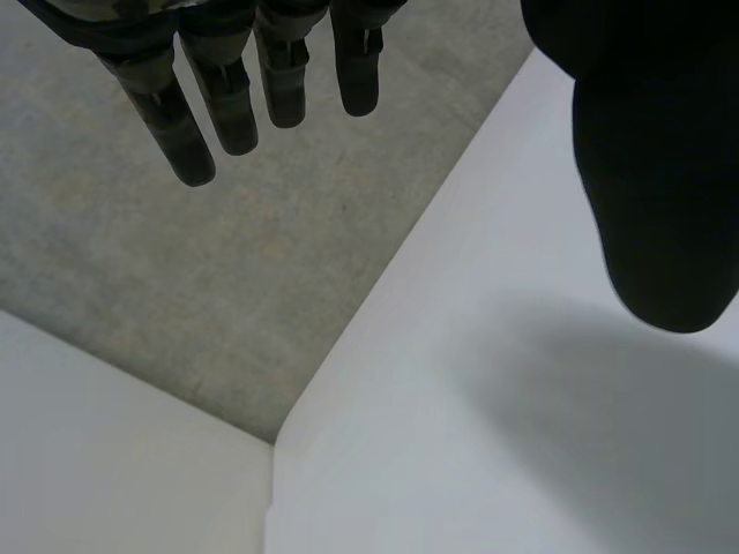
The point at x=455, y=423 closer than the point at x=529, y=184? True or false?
True

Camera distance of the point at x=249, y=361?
I'd say 663mm.

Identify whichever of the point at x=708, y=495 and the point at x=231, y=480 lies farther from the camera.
The point at x=231, y=480, by depth.

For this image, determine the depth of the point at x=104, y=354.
Somewhere near 622mm.

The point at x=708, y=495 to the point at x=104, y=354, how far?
Looks like 673mm.

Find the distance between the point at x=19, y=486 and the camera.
Roughly 420mm from the viewpoint.

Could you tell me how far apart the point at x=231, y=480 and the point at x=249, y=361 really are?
Approximately 167mm.

